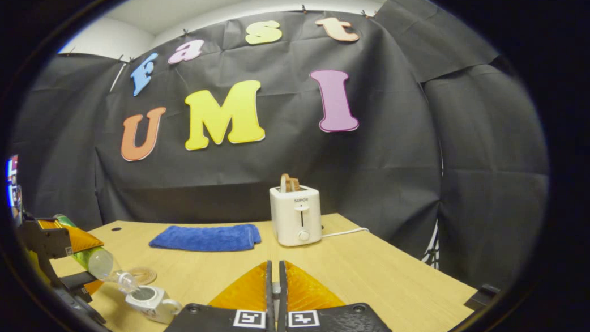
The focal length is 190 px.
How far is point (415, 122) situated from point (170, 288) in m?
1.028

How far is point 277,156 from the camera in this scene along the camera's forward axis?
0.726m

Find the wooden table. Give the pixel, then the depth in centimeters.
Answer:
[377,279], 26.0 centimeters

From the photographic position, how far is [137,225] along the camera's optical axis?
2.045 ft

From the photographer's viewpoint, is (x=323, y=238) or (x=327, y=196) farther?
(x=327, y=196)

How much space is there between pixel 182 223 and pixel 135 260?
439 mm

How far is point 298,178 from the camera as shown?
0.732 m

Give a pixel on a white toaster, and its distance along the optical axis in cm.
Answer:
(295, 216), 46.3 cm

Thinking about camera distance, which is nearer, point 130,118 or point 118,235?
point 118,235

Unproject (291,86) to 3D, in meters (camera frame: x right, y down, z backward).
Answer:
(-0.005, -0.390, -0.738)

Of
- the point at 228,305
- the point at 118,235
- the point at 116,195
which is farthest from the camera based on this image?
the point at 116,195

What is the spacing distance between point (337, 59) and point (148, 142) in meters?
1.020

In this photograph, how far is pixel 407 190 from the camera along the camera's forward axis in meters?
0.693

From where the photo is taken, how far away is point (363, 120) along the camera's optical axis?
2.339 ft

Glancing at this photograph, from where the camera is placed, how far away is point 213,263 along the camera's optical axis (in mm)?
358

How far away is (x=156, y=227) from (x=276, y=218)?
23.47 inches

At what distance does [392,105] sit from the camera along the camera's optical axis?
69.5 cm

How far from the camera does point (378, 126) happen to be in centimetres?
70.7

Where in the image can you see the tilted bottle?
[97, 261]

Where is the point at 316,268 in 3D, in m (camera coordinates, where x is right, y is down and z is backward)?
(0.052, 0.241, -0.336)

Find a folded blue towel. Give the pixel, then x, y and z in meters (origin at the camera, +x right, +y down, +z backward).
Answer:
(202, 237), at (-0.300, 0.258, -0.512)
